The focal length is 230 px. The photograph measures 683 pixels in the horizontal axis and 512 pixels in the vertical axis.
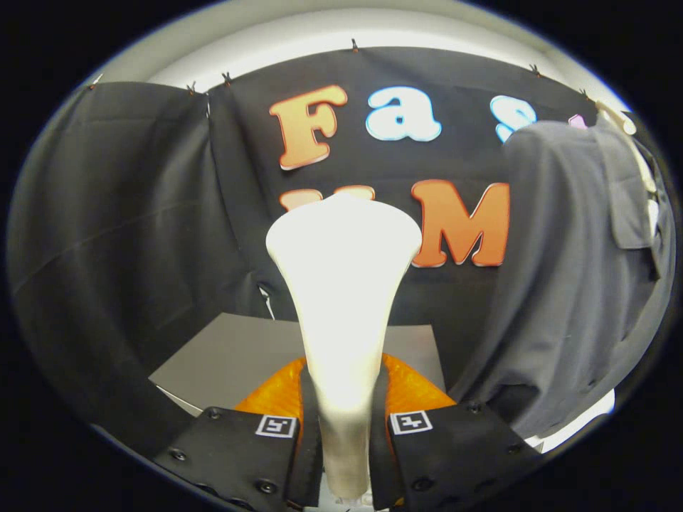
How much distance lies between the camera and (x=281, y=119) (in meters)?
0.733

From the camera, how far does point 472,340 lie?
2.404 ft

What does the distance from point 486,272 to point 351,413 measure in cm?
76.3

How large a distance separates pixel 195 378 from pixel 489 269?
0.884 meters

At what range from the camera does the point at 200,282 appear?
779 mm

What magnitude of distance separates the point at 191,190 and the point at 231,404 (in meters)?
0.833

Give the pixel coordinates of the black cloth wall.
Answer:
[117,227]

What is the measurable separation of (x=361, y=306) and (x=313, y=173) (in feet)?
2.573

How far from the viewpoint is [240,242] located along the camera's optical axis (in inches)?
38.01

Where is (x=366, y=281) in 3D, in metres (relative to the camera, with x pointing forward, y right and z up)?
(0.109, 0.012, -0.014)

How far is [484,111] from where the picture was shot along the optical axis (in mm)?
540

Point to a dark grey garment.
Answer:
(565,284)

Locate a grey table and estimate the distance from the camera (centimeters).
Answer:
[238, 355], 41.2 centimeters

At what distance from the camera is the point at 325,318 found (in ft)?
0.344

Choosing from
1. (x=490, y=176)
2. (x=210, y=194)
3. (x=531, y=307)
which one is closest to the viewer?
(x=531, y=307)

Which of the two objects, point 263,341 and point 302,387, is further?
point 263,341

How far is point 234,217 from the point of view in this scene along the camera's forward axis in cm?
92.3

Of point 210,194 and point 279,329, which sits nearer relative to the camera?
point 279,329

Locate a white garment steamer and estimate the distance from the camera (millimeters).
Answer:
(343, 299), 105 millimeters

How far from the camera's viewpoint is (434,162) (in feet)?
2.181

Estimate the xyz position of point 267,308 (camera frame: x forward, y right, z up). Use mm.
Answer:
(1075, -362, -291)
